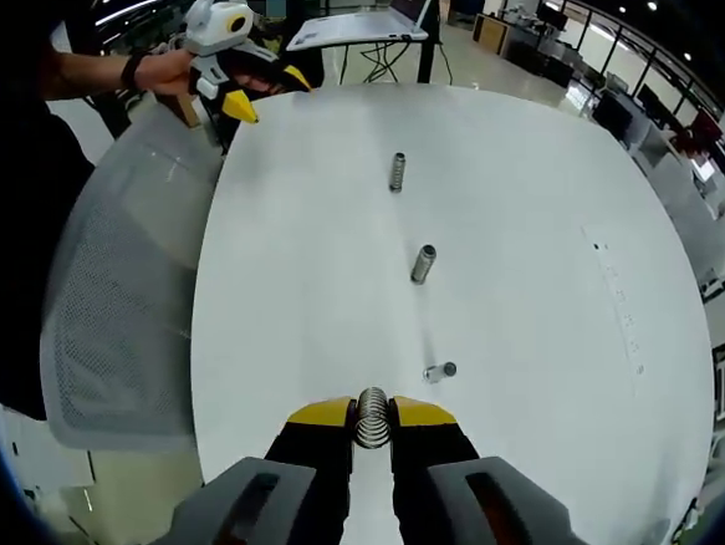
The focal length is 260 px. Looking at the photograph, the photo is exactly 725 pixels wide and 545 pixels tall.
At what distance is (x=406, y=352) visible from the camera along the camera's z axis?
24.2 centimetres

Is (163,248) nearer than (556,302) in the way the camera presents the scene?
No

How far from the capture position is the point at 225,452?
19.3 cm

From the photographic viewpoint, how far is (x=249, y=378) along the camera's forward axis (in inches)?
9.06

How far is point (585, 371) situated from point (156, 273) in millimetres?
576

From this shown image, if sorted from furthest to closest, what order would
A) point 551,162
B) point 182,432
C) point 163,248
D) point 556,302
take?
point 551,162 > point 163,248 > point 556,302 > point 182,432

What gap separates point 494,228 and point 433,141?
7.37 inches

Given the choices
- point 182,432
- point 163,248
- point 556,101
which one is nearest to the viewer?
point 182,432

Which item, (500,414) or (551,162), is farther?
(551,162)

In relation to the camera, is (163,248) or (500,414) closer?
(500,414)

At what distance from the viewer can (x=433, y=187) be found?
33.7 centimetres

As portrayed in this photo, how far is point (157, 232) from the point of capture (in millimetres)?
288

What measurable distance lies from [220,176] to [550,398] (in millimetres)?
549

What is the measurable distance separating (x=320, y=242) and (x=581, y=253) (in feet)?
1.238

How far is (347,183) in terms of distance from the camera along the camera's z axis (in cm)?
34.0

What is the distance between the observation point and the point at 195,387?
222mm

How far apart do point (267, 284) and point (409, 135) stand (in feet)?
1.072

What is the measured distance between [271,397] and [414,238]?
0.232 metres

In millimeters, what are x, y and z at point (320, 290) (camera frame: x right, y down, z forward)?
(-44, 19, 272)

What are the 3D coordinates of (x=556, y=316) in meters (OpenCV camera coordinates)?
(0.236, 0.051, 0.254)

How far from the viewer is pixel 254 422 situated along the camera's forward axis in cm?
21.0

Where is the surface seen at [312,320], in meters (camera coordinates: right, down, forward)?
(-0.050, 0.048, 0.257)

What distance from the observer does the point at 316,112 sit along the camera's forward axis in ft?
1.422
